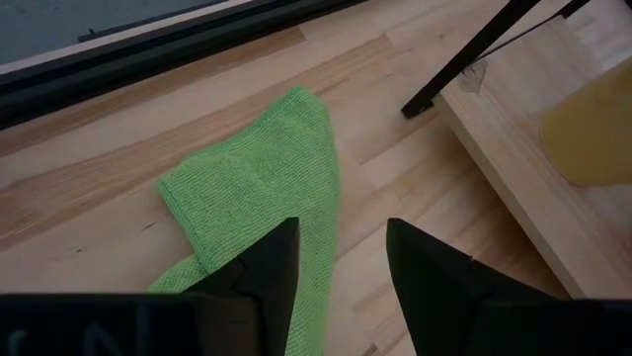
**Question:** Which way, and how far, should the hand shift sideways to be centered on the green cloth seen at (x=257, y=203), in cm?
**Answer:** Maybe 4.7cm to the left.

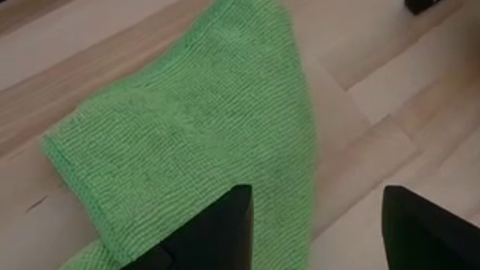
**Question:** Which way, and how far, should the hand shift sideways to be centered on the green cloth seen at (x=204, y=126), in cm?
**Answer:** Maybe 4.2cm to the left.

